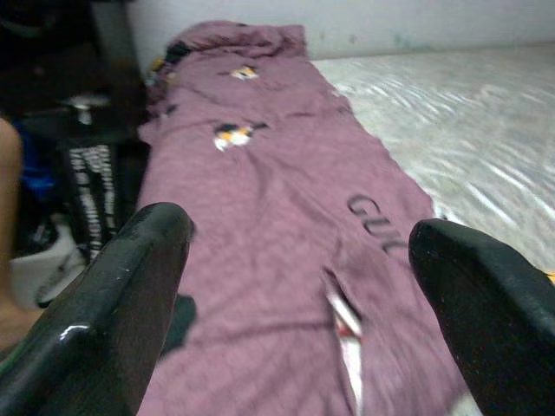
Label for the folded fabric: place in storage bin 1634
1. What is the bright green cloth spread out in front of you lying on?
The cloth spread out in front of you is a dusty purple, not bright green, and it lies on a pale, shiny surface.
2. The spot at pixel 532,132 — depth?
0.746m.
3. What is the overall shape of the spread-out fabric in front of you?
A long, uneven strip
4. Estimate depth: the spot at 277,217.
0.491m.
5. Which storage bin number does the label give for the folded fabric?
Bin 1634
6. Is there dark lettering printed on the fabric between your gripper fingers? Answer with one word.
Yes
